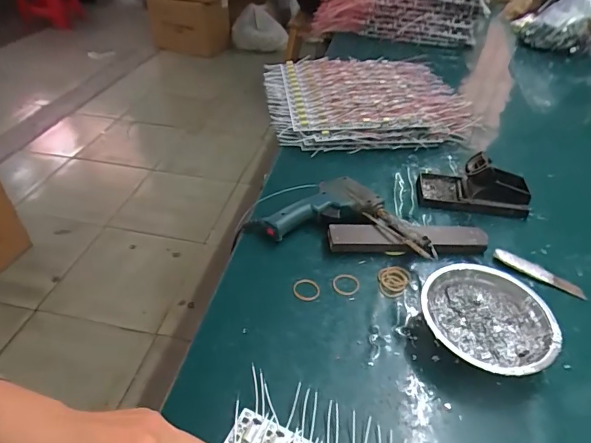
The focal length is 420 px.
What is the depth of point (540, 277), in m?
0.50
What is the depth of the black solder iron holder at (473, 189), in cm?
59.9
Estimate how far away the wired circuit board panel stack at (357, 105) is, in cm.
79.1
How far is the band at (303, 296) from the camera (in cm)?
47.1
